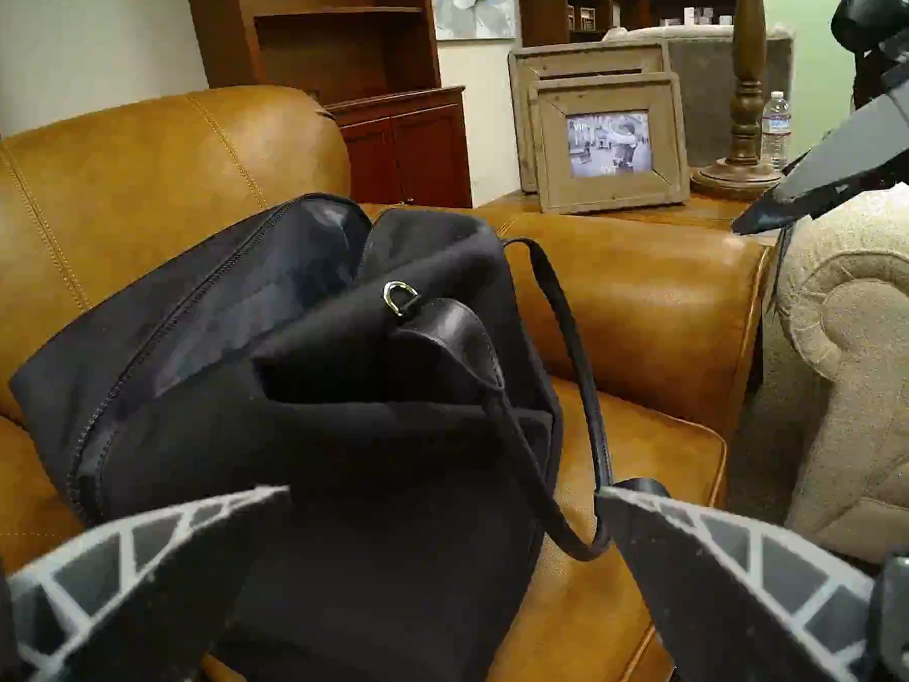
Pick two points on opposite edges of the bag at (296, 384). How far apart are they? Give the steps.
Physical size ≈ 33.9 cm
Edges: (178, 256), (512, 618)
Apparent size = √((512 - 178)² + (618 - 256)²) = 493 px
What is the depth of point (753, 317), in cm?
53.9
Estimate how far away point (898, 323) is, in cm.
57.9
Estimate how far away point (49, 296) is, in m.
0.530
